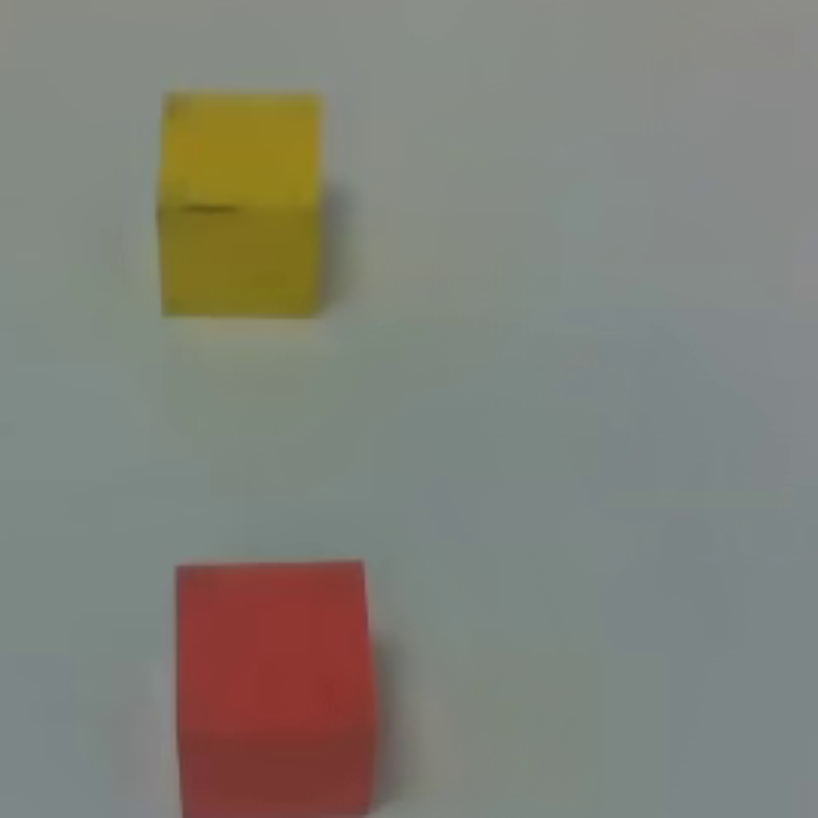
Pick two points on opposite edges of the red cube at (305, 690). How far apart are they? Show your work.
Actual span ≈ 4.0 cm
Edges: (177, 690), (378, 690)
Apparent span = 378 - 177 = 201 px
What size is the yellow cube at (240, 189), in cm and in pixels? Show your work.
Actual span ≈ 5.5 cm
Edges: (240, 92), (240, 317)
Apparent span = 317 - 92 = 225 px
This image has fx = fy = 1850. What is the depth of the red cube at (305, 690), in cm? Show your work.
Distance = focal length × actual span / apparent span = 1850 × 4.0 / 201 = 36.8 cm
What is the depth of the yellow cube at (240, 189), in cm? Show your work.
Distance = focal length × actual span / apparent span = 1850 × 5.5 / 225 = 45.2 cm
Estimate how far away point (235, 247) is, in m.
0.46
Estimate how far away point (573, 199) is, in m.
0.51
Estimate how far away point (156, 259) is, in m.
0.49
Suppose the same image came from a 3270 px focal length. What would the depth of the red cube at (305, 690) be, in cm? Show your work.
Distance = focal length × actual span / apparent span = 3270 × 4.0 / 201 = 65.1 cm
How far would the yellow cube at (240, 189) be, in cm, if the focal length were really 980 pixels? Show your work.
Distance = focal length × actual span / apparent span = 980 × 5.5 / 225 = 24.0 cm
